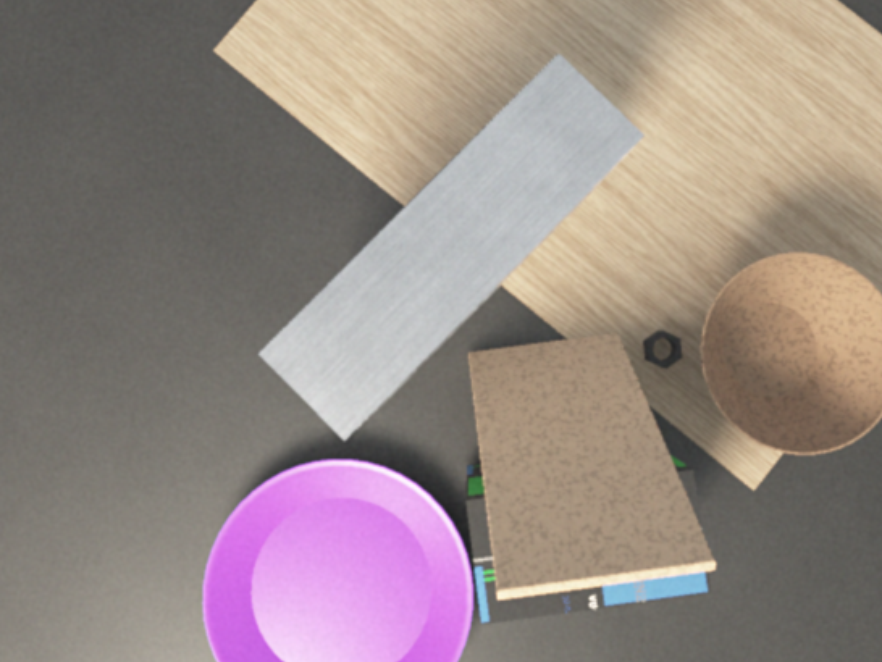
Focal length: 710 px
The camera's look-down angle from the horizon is 88 degrees.
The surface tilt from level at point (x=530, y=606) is 0 degrees.
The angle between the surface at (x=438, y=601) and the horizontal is 24 degrees.
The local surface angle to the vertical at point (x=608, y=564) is 36 degrees.
